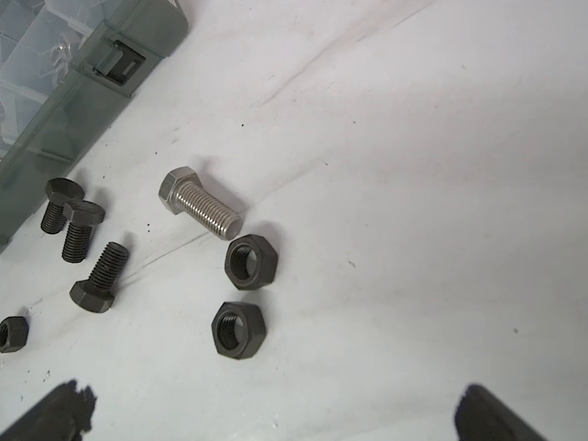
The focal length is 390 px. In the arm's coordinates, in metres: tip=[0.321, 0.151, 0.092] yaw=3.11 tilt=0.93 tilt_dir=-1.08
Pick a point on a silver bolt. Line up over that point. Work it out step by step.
Silver bolt: pixel (203, 203)
Going straight down, the gripper lands at: (370, 367)
Error right in the picture: about -0.081 m
Error up in the picture: about 0.074 m
Picture right, in the arm's axes = (cos(yaw), sin(yaw)) = (cos(3.11), sin(3.11)) = (-1.000, 0.032)
Picture up, in the arm's axes = (-sin(yaw), cos(yaw)) = (-0.032, -1.000)
Move = error right * picture right + error up * picture up = -0.081 * (-1.000, 0.032) + 0.074 * (-0.032, -1.000) = (0.079, -0.077) m
Target = tip + move = (0.321, 0.151) + (0.079, -0.077) = (0.400, 0.074) m
Distance to move = sqrt(0.079^2 + (-0.077)^2) = 0.110 m
Lined up before the move (within 0.02 m)? 0.110 >= 0.02, so no
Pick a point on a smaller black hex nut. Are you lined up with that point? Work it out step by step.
Smaller black hex nut: pixel (11, 333)
Going straight down, the gripper lands at: (370, 367)
Error right in the picture: about -0.283 m
Error up in the picture: about 0.007 m
Picture right, in the arm's axes = (cos(yaw), sin(yaw)) = (cos(3.11), sin(3.11)) = (-1.000, 0.032)
Picture up, in the arm's axes = (-sin(yaw), cos(yaw)) = (-0.032, -1.000)
Move = error right * picture right + error up * picture up = -0.283 * (-1.000, 0.032) + 0.007 * (-0.032, -1.000) = (0.283, -0.016) m
Target = tip + move = (0.321, 0.151) + (0.283, -0.016) = (0.604, 0.135) m
Distance to move = sqrt(0.283^2 + (-0.016)^2) = 0.283 m
Lined up (within 0.02 m)? 0.283 >= 0.02, so no
